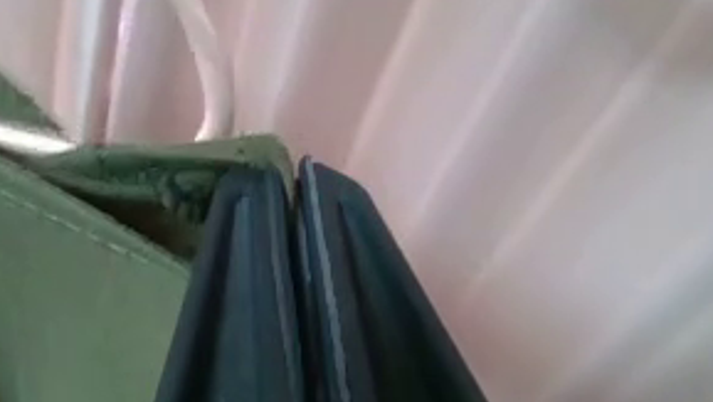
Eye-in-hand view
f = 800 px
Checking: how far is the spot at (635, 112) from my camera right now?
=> 616 millimeters
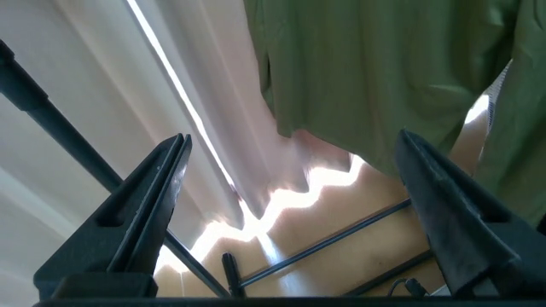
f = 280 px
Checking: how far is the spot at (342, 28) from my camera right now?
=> 367 millimeters
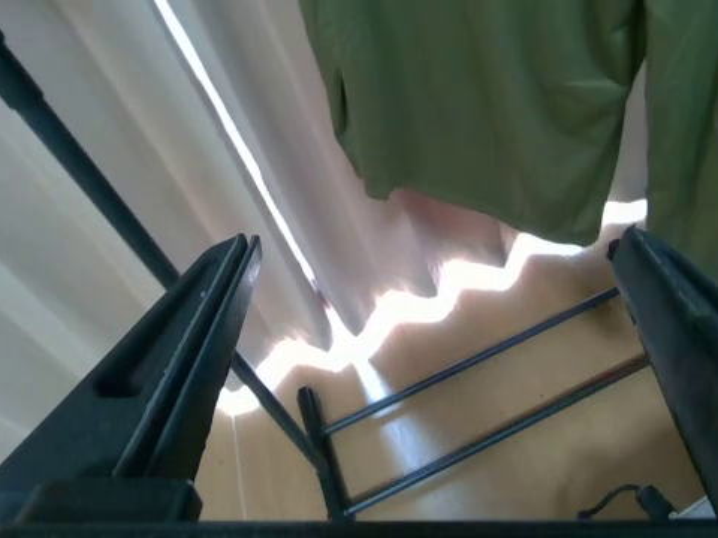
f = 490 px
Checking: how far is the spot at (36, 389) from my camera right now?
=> 837 millimeters
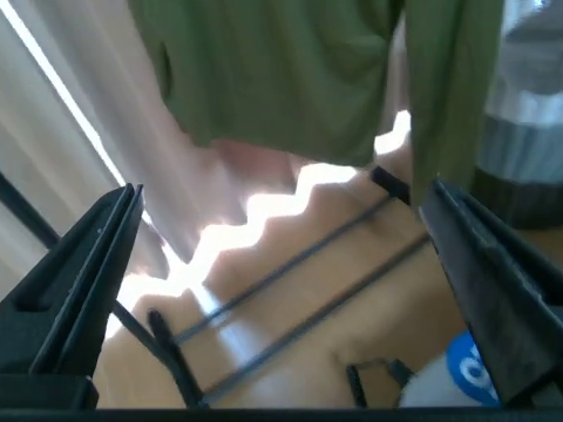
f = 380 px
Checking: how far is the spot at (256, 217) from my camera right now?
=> 1031 millimeters
